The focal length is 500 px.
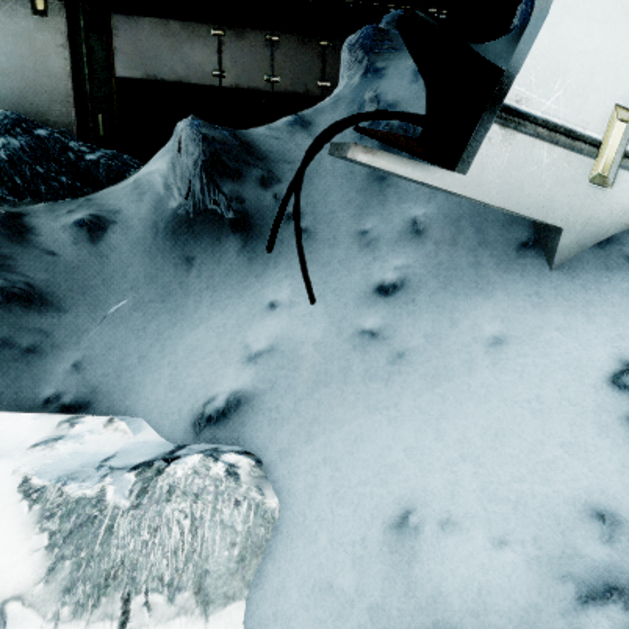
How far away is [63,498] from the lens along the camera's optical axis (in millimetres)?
1672

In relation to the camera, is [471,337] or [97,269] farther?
[97,269]

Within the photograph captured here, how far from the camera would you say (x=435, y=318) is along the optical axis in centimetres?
186

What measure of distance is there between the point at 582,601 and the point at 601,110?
152 cm

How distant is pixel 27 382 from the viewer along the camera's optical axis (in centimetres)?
254

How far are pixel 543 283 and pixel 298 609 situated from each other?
1.34 m

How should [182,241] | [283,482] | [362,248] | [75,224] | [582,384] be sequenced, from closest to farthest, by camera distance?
1. [582,384]
2. [283,482]
3. [362,248]
4. [182,241]
5. [75,224]

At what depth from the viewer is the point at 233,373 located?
6.93 feet

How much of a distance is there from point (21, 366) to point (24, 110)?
4154mm

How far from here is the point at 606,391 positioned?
4.38 feet

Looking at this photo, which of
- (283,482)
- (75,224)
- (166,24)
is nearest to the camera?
(283,482)

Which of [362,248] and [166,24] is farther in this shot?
[166,24]

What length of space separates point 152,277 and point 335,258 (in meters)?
1.10

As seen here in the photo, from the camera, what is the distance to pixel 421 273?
6.65 feet

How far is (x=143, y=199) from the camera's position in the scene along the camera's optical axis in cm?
337

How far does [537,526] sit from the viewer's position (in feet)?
3.67

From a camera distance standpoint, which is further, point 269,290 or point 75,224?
point 75,224

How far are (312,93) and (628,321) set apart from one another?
15.2ft

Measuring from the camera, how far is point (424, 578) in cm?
117

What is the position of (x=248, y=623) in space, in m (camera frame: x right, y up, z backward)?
(-0.17, -0.84, -1.36)

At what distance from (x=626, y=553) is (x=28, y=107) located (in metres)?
6.43

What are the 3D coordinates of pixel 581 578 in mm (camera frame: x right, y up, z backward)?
(566, -560, -965)

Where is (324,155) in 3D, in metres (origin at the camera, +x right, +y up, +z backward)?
(0.08, 0.91, -2.95)
